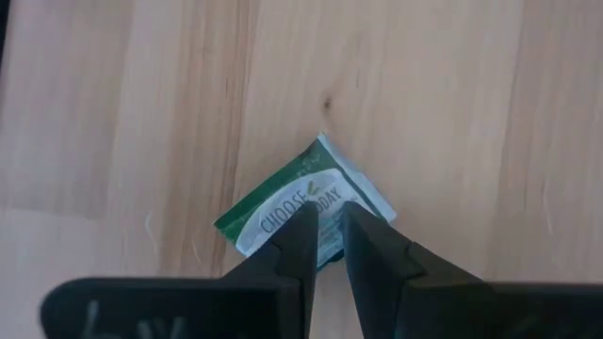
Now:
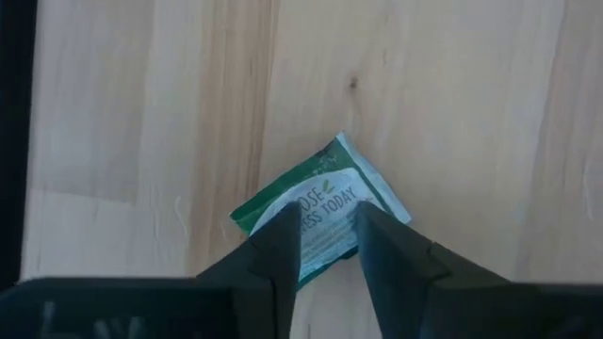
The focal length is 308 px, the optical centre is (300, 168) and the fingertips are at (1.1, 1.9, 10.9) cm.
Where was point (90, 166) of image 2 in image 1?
[55, 181]
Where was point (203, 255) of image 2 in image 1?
[174, 272]
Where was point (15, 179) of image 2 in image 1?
out of view
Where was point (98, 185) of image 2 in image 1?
[62, 200]
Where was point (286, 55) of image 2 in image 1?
[263, 72]
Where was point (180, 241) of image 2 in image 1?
[149, 258]
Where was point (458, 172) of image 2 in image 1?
[430, 180]
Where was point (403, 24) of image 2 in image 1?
[375, 46]
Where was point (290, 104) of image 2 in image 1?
[267, 118]
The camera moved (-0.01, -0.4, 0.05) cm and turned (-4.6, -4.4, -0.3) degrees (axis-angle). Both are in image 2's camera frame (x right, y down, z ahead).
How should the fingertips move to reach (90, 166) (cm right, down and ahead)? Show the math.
Same point in image 1: (55, 181)
Lens distortion: small
Without the rotation = (55, 181) rotated by (4.6, 4.4, 0.3) degrees = (91, 155)
Shift in y = 155 - 166 = -11 px
Pixels from centre = 155 - 168 = -13 px
Depth = (focal length * move down - pixels from centre * move ahead) / shift = (308 * (-0.4) - (-13) * 0.05) / (-11) = (-123.2 - (-0.65)) / (-11) = -122.55 / (-11) = 11.1 cm
Right of the camera = (x - centre x) * depth / focal length = (90 - 300) * 11.1 / 308 = -7.6 cm
Down from the camera = (y - centre y) * depth / focal length = (166 - 168) * 11.1 / 308 = -0.1 cm
From the fingertips = (right, down, depth) - fingertips = (-7.6, -0.1, 11.1) - (1.1, 1.9, 10.9) = (-8.7, -2.0, 0.2) cm
Between the fingers? no
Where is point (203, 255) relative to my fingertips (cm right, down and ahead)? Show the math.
Same point in image 1: (174, 272)
Lens distortion: small
Without the rotation = (174, 272) rotated by (4.6, 4.4, 0.3) degrees = (203, 242)
Shift in y = 242 - 255 = -13 px
Pixels from centre = 242 - 168 = 74 px
Depth = (focal length * move down - pixels from centre * move ahead) / shift = (308 * (-0.4) - 74 * 0.05) / (-13) = (-123.2 - 3.7) / (-13) = -126.9 / (-13) = 9.8 cm
Right of the camera = (x - centre x) * depth / focal length = (203 - 300) * 9.8 / 308 = -3.1 cm
Down from the camera = (y - centre y) * depth / focal length = (255 - 168) * 9.8 / 308 = 2.8 cm
From the fingertips = (right, down, depth) - fingertips = (-3.1, 2.8, 9.8) - (1.1, 1.9, 10.9) = (-4.2, 0.9, -1.1) cm
Between the fingers? maybe
